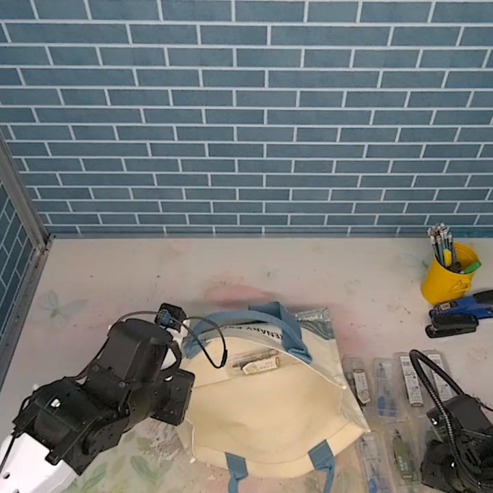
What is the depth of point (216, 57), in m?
0.93
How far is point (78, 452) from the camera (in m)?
0.48
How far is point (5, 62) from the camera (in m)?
0.94
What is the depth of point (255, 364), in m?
0.97
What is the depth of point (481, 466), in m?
0.61
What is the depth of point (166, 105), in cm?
101.1
